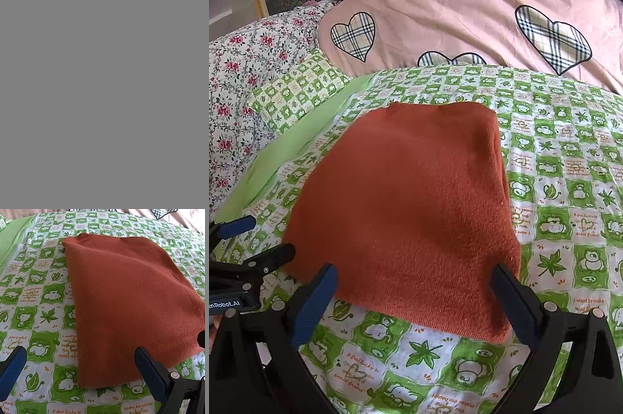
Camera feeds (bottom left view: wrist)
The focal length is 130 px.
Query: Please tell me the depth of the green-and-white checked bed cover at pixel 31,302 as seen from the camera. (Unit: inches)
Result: 7.7 in
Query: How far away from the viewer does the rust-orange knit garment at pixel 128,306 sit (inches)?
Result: 6.2 in
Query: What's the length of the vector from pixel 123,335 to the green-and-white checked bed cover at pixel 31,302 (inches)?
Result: 6.1 in
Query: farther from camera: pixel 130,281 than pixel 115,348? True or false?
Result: true
